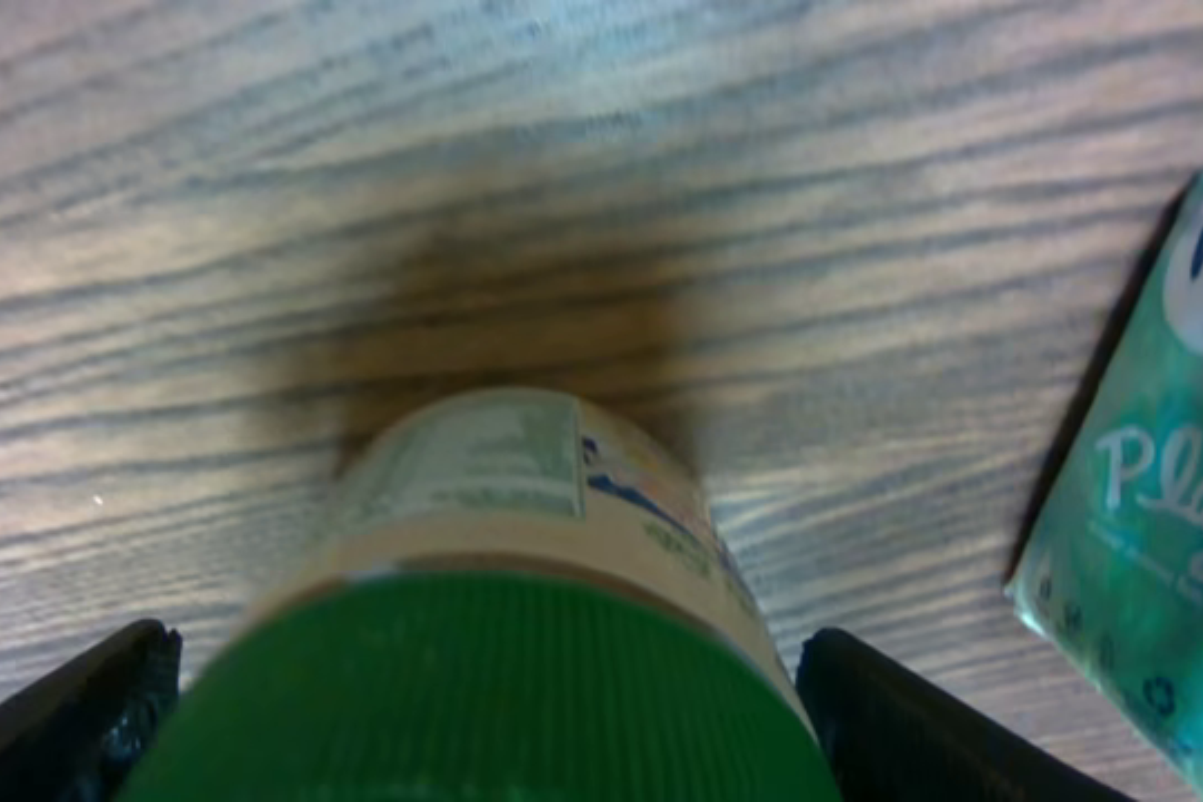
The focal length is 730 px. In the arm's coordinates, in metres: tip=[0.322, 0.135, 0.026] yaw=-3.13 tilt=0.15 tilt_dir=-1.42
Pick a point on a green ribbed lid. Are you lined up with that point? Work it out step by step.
Green ribbed lid: at (495, 647)
Where the gripper would land: (512, 543)
Offset right in the picture ≈ -0.001 m
Offset up in the picture ≈ 0.022 m, after correcting for the viewing angle (in raw pixels, the point is below the landing spot)
Picture right, in the arm's axes = (cos(yaw), sin(yaw)) = (cos(-3.13), sin(-3.13)) = (-1.000, -0.012)
Picture up, in the arm's axes = (-sin(yaw), cos(yaw)) = (0.012, -1.000)
Move = offset right × picture right + offset up × picture up = -0.001 × (-1.000, -0.012) + 0.022 × (0.012, -1.000) = (0.001, -0.022) m
Target = tip + move = (0.322, 0.135) + (0.001, -0.022) = (0.323, 0.113) m
Length of the move = √(0.001² + (-0.022)²) = 0.022 m
Lined up (within 0.02 m)? 0.022 ≥ 0.02, so no
